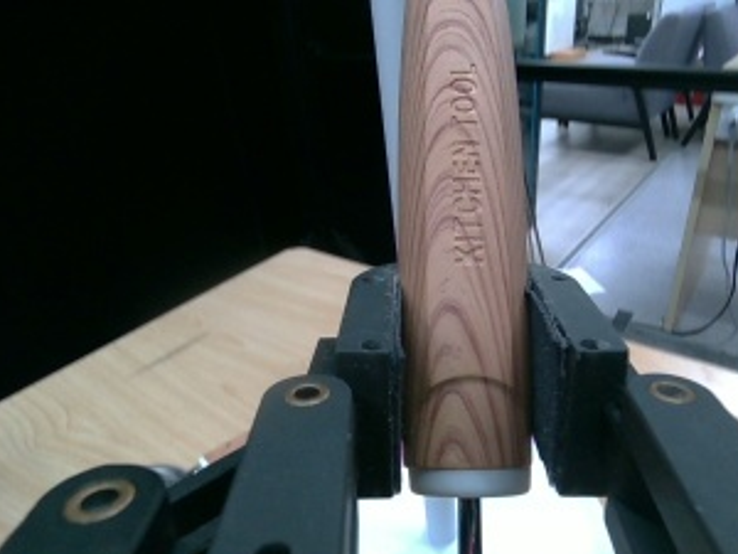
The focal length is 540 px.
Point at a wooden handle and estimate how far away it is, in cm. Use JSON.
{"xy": [461, 178], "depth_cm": 9.4}
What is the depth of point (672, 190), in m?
2.663
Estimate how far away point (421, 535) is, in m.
0.337
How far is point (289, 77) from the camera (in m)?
1.371
